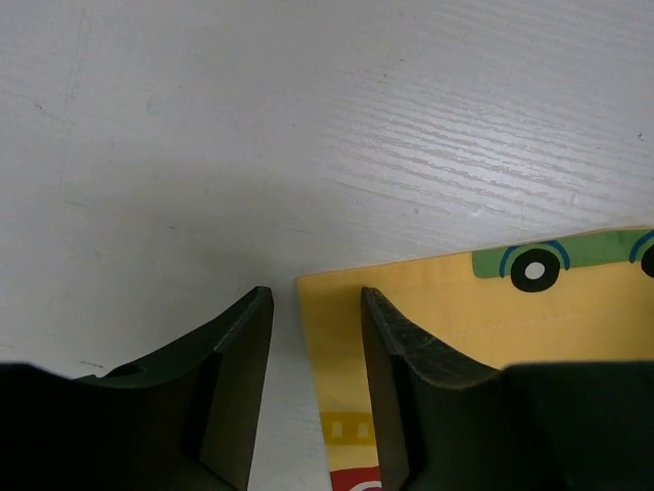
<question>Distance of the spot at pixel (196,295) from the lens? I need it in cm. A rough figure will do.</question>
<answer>15 cm</answer>
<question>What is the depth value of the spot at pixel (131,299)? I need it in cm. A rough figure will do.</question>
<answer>15 cm</answer>
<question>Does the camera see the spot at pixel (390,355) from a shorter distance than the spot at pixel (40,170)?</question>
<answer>Yes</answer>
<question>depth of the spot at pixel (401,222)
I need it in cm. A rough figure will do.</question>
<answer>14 cm</answer>
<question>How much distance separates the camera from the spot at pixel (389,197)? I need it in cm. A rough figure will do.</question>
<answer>14 cm</answer>
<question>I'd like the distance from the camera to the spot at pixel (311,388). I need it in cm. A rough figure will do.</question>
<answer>15 cm</answer>
